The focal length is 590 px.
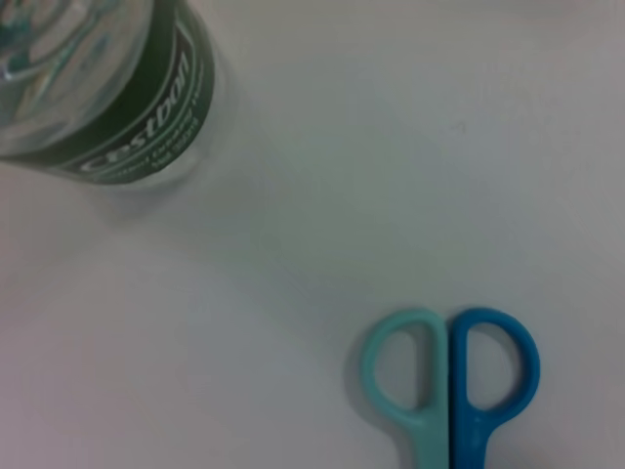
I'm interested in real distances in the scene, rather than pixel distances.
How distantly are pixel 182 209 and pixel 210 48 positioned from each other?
5.3 cm

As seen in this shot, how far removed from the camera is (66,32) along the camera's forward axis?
0.294 ft

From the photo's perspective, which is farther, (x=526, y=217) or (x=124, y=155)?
(x=526, y=217)

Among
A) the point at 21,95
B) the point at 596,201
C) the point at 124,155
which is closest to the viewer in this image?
the point at 21,95

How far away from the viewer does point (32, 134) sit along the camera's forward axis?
10.0 cm

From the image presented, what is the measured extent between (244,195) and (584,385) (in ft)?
0.385

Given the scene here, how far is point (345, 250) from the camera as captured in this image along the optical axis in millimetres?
184

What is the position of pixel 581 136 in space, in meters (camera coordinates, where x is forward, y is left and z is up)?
(0.179, -0.082, 0.030)

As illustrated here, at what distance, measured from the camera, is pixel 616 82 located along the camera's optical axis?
0.179 meters

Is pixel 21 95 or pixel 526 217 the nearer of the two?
pixel 21 95

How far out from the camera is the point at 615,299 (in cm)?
17.8

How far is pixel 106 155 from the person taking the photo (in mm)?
126

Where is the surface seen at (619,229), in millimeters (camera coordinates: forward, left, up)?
(179, -93, 3)

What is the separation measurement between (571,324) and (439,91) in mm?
81

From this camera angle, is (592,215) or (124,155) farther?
(592,215)

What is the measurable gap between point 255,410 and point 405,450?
0.047 m

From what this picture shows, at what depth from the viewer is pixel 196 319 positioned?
18.7 cm

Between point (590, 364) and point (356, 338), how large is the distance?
6.9 cm

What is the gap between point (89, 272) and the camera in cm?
18.9

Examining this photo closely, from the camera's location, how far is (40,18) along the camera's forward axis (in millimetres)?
85

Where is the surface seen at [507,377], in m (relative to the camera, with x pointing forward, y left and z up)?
(0.181, -0.061, -0.042)

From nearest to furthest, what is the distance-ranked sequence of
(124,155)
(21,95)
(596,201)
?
(21,95)
(124,155)
(596,201)

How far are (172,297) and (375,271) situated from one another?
0.064 meters
